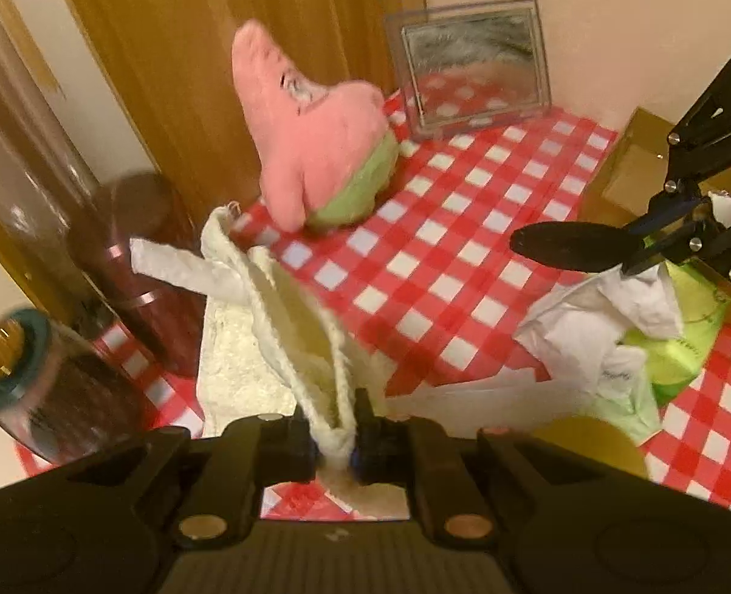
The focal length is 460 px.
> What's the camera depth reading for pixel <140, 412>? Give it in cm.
41.7 cm
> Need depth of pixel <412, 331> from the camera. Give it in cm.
44.2 cm
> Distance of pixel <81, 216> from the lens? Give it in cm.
32.7 cm
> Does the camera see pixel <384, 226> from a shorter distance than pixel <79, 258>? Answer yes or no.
no
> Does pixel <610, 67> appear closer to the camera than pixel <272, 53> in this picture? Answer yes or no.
no
